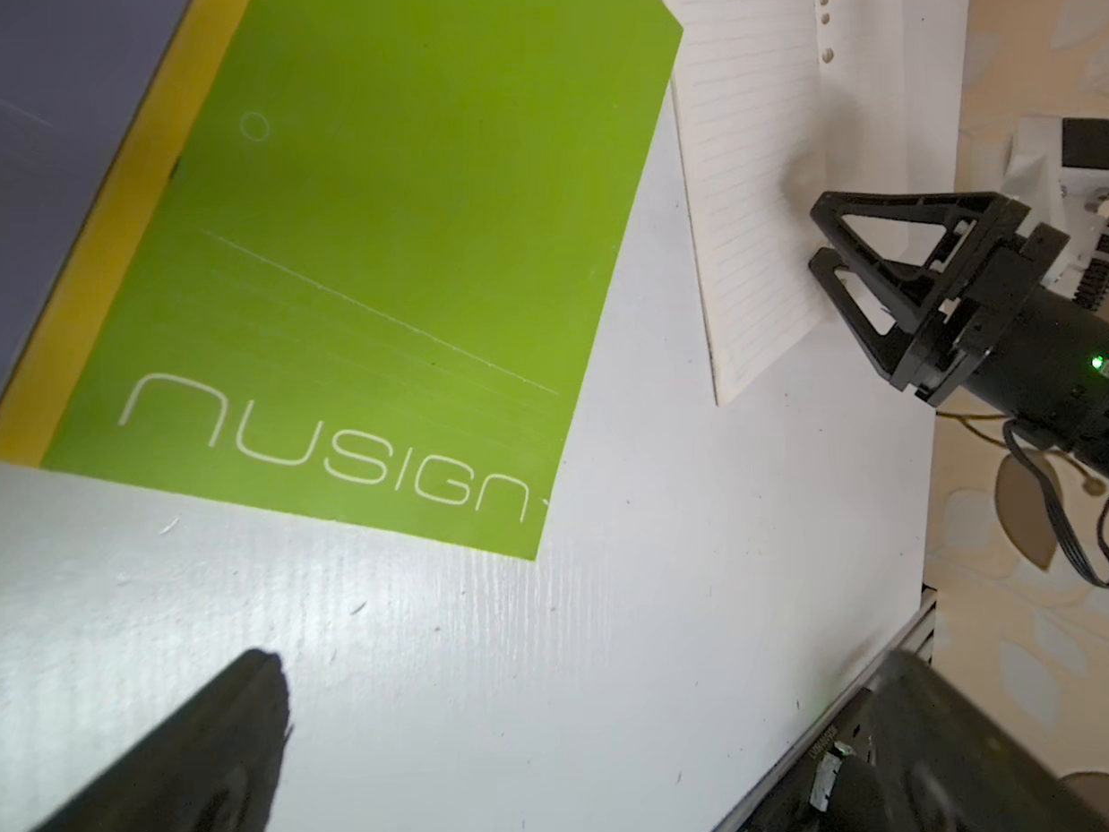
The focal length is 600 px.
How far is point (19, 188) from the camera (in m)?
0.119
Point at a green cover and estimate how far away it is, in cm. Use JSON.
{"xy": [347, 337], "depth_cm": 16.8}
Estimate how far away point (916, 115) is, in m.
0.491
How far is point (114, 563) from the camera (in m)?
0.134
